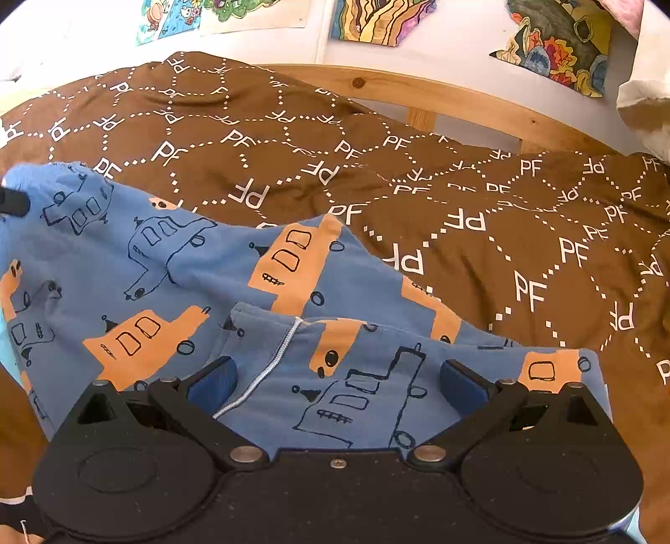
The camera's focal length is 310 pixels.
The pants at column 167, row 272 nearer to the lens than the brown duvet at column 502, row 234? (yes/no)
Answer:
yes
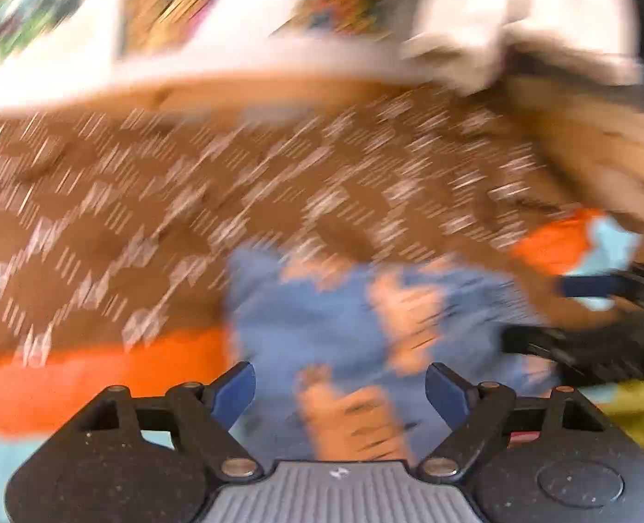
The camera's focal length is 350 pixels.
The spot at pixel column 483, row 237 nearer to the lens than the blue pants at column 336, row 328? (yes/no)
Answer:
no
